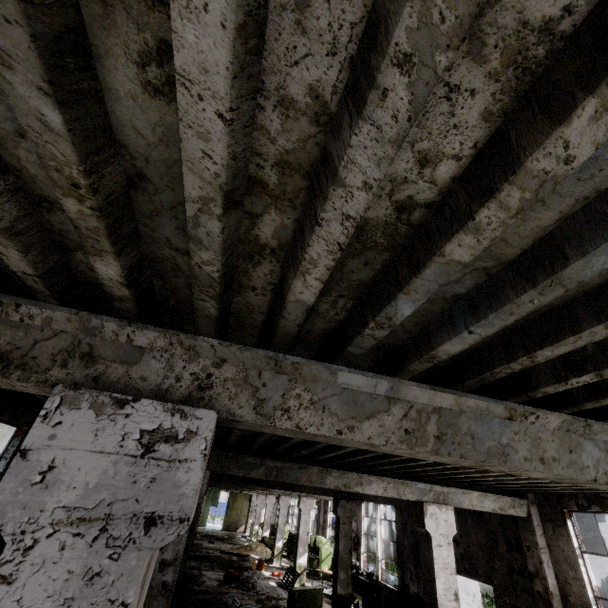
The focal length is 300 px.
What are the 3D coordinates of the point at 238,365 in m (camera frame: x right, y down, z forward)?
(-0.40, 0.38, 1.88)

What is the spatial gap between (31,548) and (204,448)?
73 cm

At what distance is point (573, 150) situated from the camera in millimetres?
883

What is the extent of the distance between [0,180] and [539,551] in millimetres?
11712

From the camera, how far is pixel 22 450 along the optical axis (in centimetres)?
140

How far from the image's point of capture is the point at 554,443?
2240mm

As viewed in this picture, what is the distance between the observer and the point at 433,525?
23.8 feet

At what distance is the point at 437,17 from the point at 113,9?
0.88 meters

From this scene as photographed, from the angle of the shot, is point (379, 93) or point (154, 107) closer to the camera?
point (379, 93)

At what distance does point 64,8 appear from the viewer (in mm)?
833

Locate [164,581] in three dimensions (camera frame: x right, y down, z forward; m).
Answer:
(-2.55, 5.10, 5.58)

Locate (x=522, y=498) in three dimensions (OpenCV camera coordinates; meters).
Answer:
(5.98, 5.33, 8.34)

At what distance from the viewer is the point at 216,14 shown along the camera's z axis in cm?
72

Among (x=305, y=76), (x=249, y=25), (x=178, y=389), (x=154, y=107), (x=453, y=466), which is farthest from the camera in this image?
(x=453, y=466)

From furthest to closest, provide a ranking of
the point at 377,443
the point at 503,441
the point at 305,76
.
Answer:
the point at 503,441 → the point at 377,443 → the point at 305,76

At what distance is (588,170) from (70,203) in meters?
2.01

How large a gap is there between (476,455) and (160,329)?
225 centimetres

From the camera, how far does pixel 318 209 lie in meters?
1.20

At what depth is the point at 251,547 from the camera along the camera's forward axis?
2359 centimetres

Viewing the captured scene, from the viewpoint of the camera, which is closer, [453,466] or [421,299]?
[421,299]

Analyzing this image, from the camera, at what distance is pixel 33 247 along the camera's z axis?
1667 mm

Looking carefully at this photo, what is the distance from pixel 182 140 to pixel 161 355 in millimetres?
1256

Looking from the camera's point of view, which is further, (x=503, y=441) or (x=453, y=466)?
(x=453, y=466)
